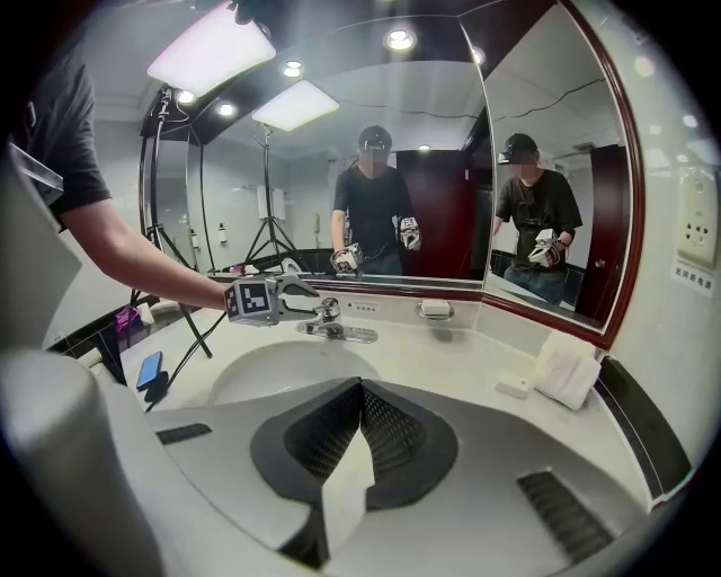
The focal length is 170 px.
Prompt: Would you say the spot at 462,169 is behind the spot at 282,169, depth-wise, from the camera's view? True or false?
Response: false

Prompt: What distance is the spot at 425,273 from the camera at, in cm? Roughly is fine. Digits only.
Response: 176

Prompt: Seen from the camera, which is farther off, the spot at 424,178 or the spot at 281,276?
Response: spot at 424,178

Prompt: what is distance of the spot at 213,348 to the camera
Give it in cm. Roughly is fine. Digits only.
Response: 42

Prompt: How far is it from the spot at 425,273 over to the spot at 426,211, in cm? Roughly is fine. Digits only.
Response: 64

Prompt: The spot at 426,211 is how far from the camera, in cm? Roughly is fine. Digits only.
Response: 154

